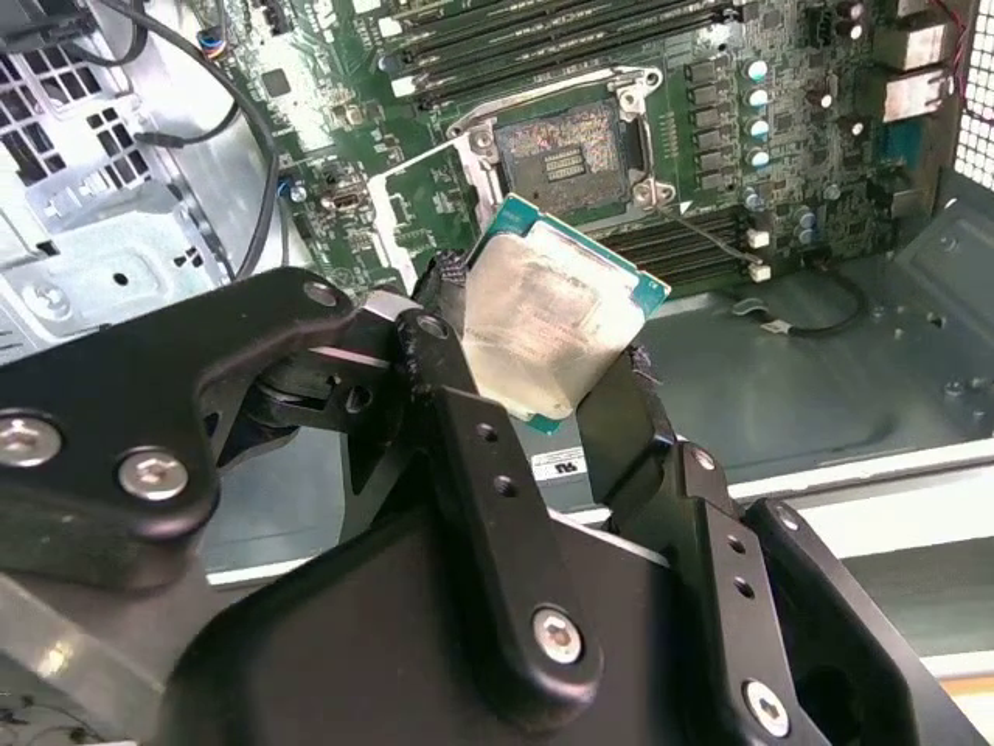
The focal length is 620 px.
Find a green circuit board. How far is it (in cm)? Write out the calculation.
Position in the image: (629, 115)
Edge pixels: (281, 146), (918, 146)
Apparent span = 918 − 281 = 637 px
Real span ≈ 30.3 cm
Distance from the camera = focal length × real span ÷ apparent span = 620 × 30.3 ÷ 637 = 29.5 cm
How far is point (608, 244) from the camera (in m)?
0.327
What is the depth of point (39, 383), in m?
0.063
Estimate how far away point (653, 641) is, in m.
0.077
